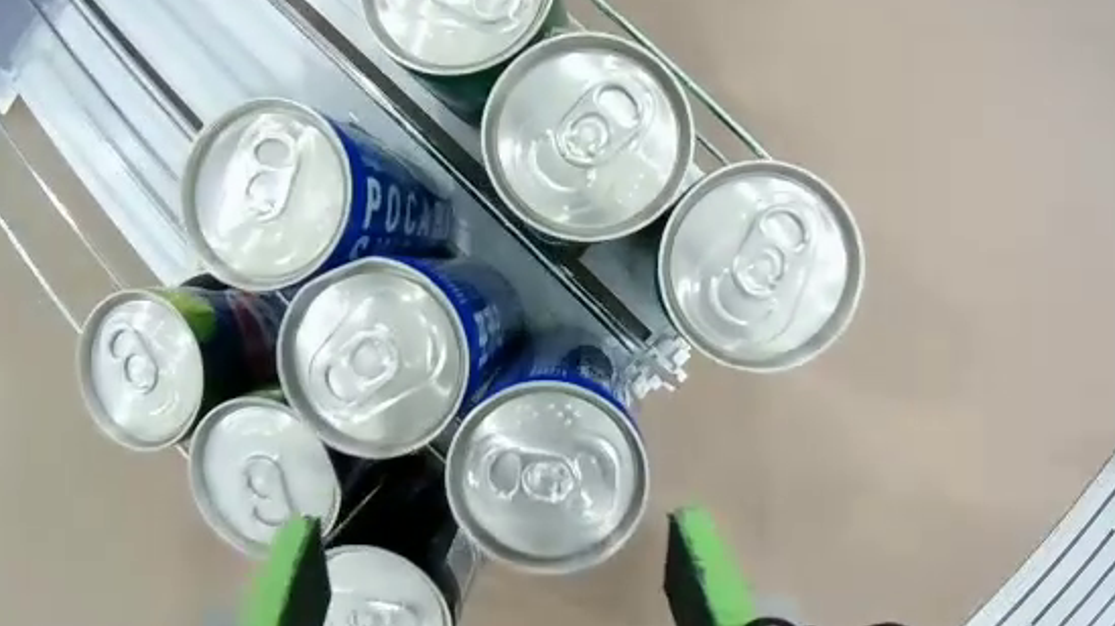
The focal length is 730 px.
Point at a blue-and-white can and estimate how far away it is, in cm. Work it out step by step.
Location: (289, 194)
Opposite edges: (295, 103), (328, 268)
Apparent size = sqrt((328 - 295)^2 + (268 - 103)^2) = 168 px
Real size: about 4.5 cm
Distance = focal length * real size / apparent size = 730 * 4.5 / 168 = 19.6 cm
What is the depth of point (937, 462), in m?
0.302
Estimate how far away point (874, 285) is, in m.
0.301
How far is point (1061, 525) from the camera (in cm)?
42.0
